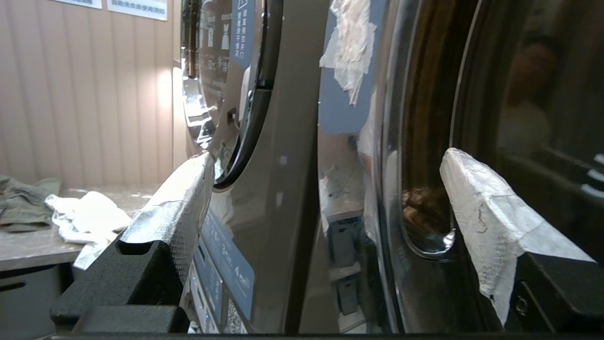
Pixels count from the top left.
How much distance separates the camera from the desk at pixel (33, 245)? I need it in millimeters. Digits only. 922
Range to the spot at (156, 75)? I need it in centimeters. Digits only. 127.3
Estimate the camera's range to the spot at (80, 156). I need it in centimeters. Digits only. 124.9
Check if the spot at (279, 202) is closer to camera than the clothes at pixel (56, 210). Yes.
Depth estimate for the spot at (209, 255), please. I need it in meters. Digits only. 0.609
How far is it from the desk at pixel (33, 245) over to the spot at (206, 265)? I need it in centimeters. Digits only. 68.2
